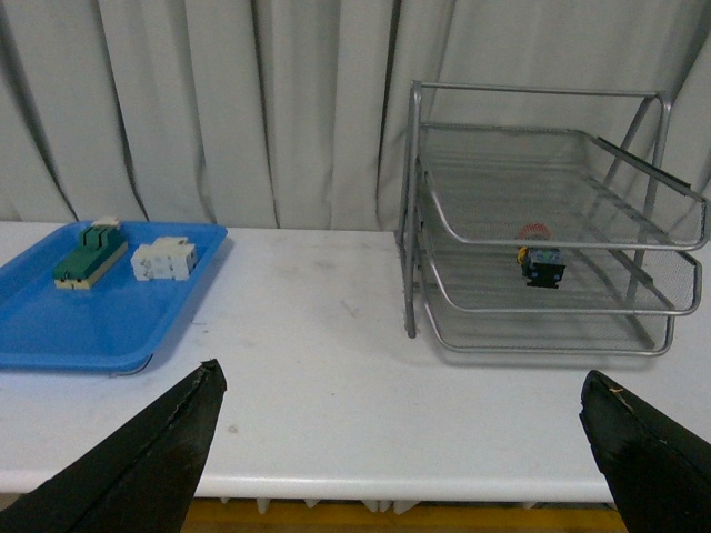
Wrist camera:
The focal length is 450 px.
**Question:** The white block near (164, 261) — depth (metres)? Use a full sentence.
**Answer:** The camera is separated from the white block near (164, 261) by 0.584 m.

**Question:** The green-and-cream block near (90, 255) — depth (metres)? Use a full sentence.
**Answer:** The camera is separated from the green-and-cream block near (90, 255) by 0.603 m.

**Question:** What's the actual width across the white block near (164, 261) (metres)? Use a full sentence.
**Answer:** The span of the white block near (164, 261) from edge to edge is 0.083 m.

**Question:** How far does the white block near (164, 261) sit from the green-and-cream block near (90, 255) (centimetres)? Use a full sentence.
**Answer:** The straight-line distance between the green-and-cream block near (90, 255) and the white block near (164, 261) is 11.3 cm.

